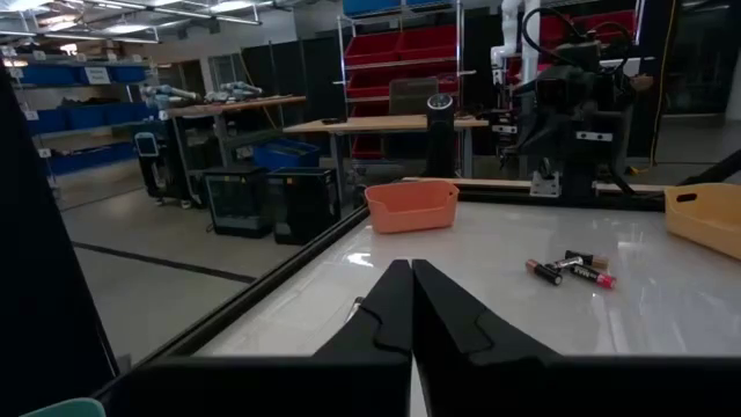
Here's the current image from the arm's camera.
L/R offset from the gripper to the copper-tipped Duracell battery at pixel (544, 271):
right by 19.5 centimeters
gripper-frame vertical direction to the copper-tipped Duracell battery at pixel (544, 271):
down
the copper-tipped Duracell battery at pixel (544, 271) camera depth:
44.8 centimeters
